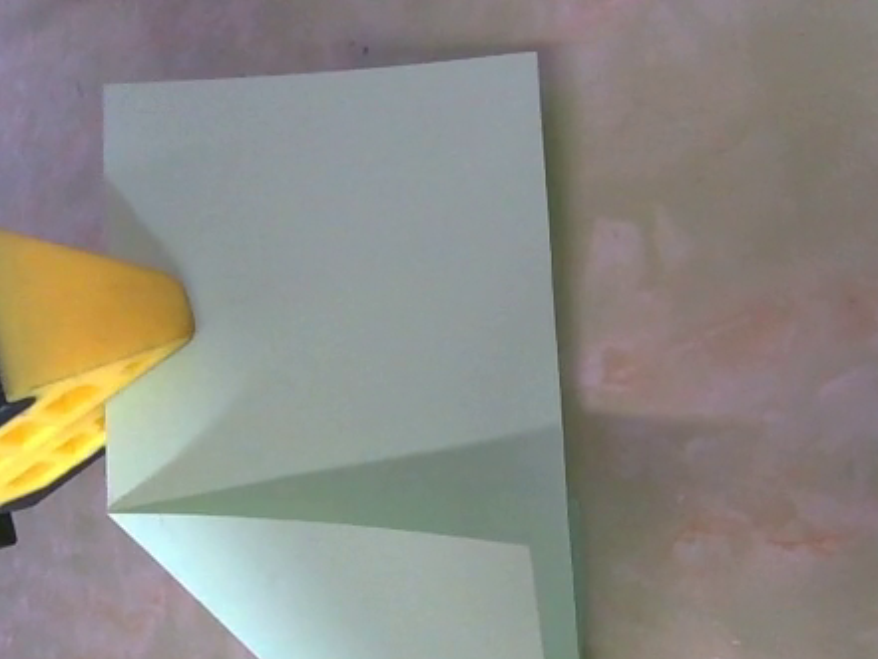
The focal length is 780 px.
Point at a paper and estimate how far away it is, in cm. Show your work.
Location: (339, 464)
Edge pixels: (115, 513), (563, 481)
Size in the image = √((563 - 115)² + (513 - 481)²) = 449 px
Physical size ≈ 9.7 cm
Distance = focal length · physical size / size in the image = 780 · 9.7 / 449 = 16.9 cm
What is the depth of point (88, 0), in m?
0.332
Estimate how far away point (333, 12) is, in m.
0.232
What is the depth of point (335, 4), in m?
0.232
